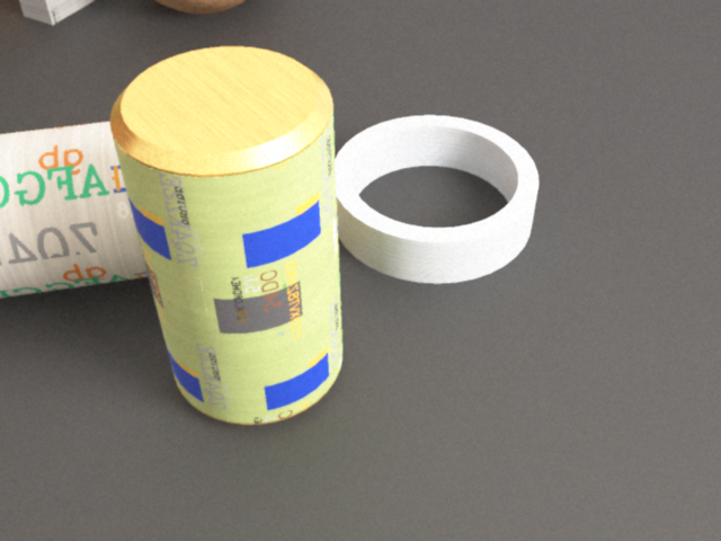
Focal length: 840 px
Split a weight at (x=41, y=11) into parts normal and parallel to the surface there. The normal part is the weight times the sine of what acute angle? 0 degrees
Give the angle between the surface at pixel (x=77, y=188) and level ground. 41 degrees
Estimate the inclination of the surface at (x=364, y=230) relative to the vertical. 1 degree
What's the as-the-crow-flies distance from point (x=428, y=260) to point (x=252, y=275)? 4.6 inches
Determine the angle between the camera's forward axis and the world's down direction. 46 degrees
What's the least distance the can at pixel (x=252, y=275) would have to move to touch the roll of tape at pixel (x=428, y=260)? 1.5 inches
